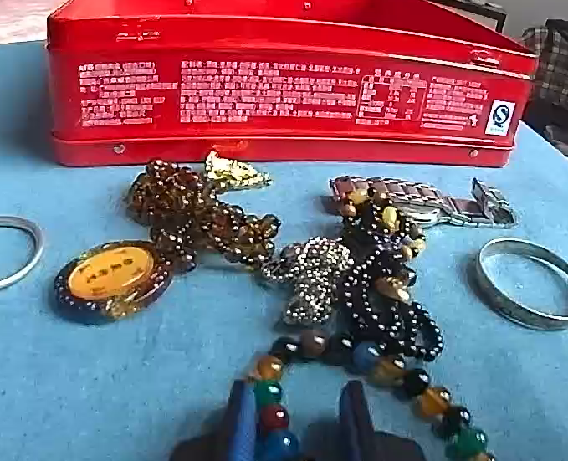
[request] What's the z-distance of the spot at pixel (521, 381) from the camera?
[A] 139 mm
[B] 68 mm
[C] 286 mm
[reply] A
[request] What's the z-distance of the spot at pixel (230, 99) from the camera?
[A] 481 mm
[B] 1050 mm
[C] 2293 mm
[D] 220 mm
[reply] D
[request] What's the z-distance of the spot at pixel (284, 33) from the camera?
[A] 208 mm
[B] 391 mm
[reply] A
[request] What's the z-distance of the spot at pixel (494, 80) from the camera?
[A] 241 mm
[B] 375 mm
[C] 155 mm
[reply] A
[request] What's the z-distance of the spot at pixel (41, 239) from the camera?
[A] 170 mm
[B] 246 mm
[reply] A
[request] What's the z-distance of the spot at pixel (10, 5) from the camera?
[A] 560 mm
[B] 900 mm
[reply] B
